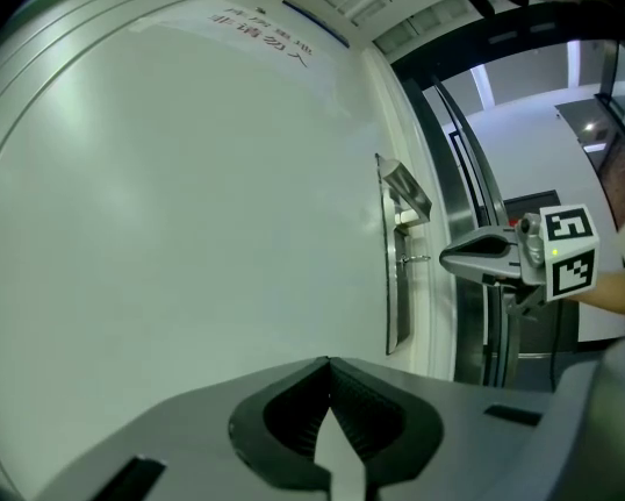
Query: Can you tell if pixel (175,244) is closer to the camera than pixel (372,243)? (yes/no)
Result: yes
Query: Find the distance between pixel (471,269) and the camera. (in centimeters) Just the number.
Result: 16.6
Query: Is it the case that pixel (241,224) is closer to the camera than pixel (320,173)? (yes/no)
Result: yes
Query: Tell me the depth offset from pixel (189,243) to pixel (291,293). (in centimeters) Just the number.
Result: 3.6
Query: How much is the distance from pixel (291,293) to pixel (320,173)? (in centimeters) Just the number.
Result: 13.7
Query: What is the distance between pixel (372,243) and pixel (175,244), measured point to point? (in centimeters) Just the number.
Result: 21.3
